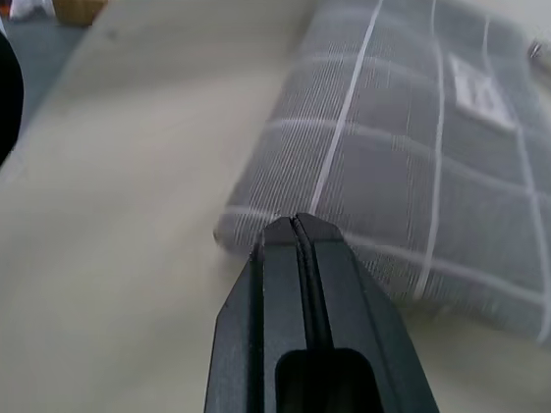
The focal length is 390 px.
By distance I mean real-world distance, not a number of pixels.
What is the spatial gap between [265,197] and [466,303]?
60 mm

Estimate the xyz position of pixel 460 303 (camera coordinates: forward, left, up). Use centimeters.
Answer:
(10.2, -4.9, -2.6)

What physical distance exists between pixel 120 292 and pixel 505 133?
14.8 centimetres

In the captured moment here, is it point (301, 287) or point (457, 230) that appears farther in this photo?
point (457, 230)

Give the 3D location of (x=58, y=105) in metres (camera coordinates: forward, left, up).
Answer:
(0.154, 0.088, 0.041)

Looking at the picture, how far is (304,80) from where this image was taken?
0.132m

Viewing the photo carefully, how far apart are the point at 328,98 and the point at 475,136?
59 mm

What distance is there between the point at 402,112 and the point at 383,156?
2.4cm

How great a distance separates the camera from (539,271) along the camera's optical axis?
4.36 inches

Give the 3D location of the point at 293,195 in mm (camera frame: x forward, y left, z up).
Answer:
(103, -5, 3)

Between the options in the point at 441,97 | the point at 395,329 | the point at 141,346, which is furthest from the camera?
the point at 441,97

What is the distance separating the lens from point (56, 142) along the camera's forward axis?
0.463 ft

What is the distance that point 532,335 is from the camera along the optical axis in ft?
0.341

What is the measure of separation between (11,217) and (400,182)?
12.0cm

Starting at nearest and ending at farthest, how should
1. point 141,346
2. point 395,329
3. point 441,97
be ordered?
point 395,329, point 141,346, point 441,97

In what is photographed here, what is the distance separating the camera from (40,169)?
13.2 centimetres

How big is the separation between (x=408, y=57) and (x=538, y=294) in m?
0.098

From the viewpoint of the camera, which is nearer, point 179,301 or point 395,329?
point 395,329

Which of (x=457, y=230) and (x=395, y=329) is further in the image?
(x=457, y=230)

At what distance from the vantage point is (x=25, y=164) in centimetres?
13.3

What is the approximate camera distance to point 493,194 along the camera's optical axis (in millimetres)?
125

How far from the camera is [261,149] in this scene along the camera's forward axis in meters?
0.116

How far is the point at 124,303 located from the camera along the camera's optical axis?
0.350 feet
